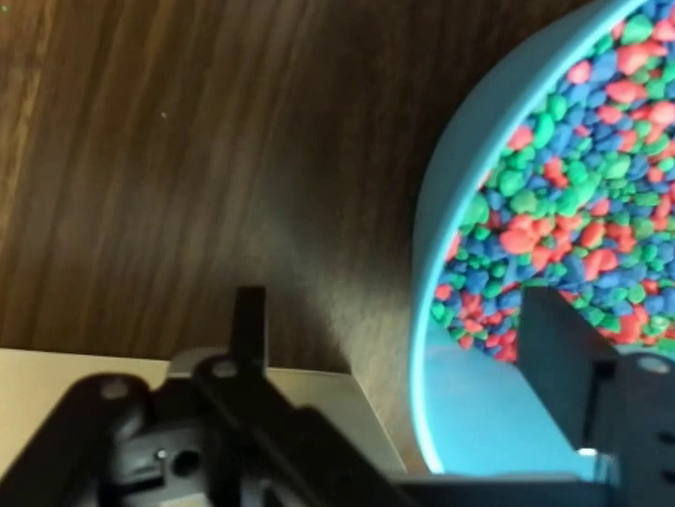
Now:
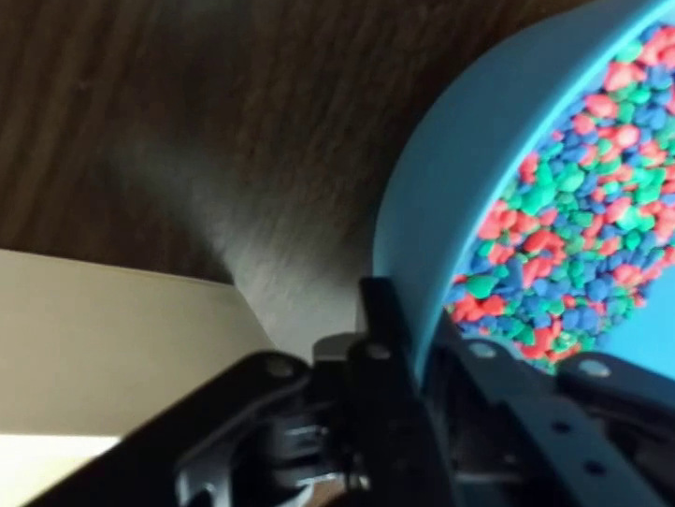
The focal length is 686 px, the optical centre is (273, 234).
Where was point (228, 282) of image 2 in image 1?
[346, 372]
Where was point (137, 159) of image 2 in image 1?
[259, 280]
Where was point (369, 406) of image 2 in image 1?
on the gripper
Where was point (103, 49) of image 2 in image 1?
[224, 205]
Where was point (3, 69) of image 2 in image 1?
[153, 230]
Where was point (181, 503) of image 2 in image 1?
on the gripper
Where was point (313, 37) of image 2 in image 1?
[393, 168]
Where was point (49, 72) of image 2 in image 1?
[186, 227]
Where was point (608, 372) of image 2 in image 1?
on the gripper
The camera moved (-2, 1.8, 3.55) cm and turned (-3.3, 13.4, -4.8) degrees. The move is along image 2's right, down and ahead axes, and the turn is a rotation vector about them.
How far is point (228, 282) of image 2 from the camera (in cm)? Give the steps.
Same point in image 1: (346, 372)
Lens distortion: small
Without the rotation = (346, 372) rotated by (3.3, -13.4, 4.8) degrees = (175, 331)
Shift in x = 175 - 228 = -53 px
Pixels from centre = 175 - 273 = -98 px
Depth = (focal length * move right - pixels from centre * move ahead) / shift = (686 * (-2) - (-98) * 3.55) / (-53) = (-1372 - (-347.9)) / (-53) = -1024.1 / (-53) = 19.3 cm
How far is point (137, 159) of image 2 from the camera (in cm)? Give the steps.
Same point in image 1: (259, 280)
Lens distortion: small
Without the rotation = (259, 280) rotated by (3.3, -13.4, 4.8) degrees = (93, 233)
Shift in y = 233 - 159 = 74 px
Pixels from centre = 233 - 234 = -1 px
Depth = (focal length * move down - pixels from centre * move ahead) / shift = (686 * 1.8 - (-1) * 3.55) / 74 = (1234.8 - (-3.55)) / 74 = 1238.35 / 74 = 16.7 cm
